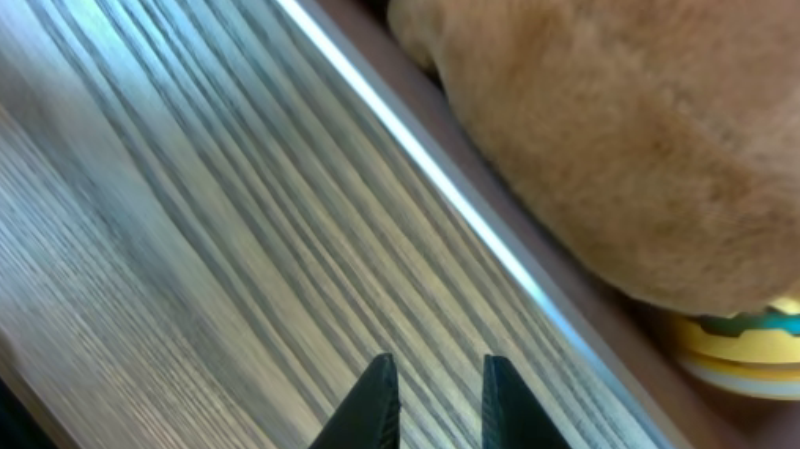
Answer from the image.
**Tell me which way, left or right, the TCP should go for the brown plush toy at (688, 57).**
right

